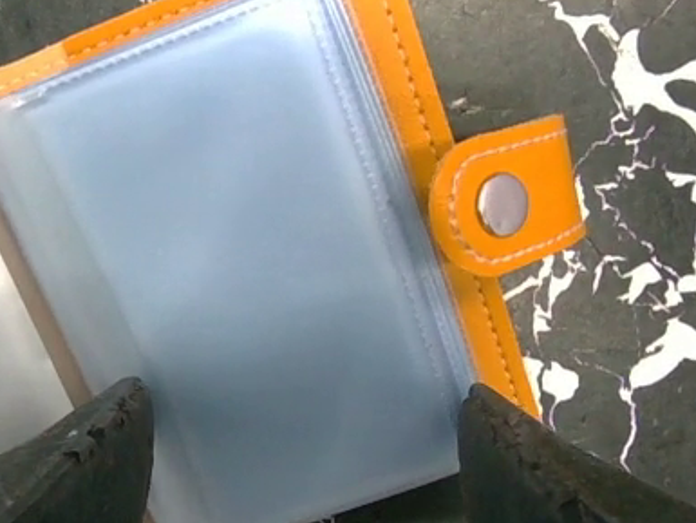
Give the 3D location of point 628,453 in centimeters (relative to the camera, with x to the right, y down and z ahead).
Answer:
(5.8, 4.0, 16.3)

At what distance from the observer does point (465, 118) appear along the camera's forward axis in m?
0.15

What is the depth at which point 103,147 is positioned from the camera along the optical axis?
13.1 centimetres

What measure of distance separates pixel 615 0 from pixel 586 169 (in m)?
0.03

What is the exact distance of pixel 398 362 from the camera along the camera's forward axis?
0.471 feet

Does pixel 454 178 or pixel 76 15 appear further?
pixel 76 15

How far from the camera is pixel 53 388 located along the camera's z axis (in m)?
0.14

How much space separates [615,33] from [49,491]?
0.395 feet

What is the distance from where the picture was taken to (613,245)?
0.502ft

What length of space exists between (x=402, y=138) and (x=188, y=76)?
1.48 inches

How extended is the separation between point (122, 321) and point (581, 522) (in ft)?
0.29

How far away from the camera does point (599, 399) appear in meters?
0.16

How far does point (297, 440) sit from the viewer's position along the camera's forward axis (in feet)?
0.48

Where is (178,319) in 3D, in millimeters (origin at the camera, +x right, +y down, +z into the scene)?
(-30, 10, 138)

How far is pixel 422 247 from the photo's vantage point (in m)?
0.14

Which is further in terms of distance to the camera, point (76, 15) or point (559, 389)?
point (559, 389)

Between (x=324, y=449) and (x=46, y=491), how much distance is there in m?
0.07

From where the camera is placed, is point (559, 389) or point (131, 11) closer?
point (131, 11)

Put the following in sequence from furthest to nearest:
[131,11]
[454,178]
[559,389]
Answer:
[559,389]
[131,11]
[454,178]

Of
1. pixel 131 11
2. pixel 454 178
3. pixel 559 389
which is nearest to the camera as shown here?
pixel 454 178

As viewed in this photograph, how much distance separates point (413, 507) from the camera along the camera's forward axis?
16.3cm

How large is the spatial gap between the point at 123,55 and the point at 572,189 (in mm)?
77

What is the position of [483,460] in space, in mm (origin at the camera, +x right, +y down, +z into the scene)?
(22, 33, 129)
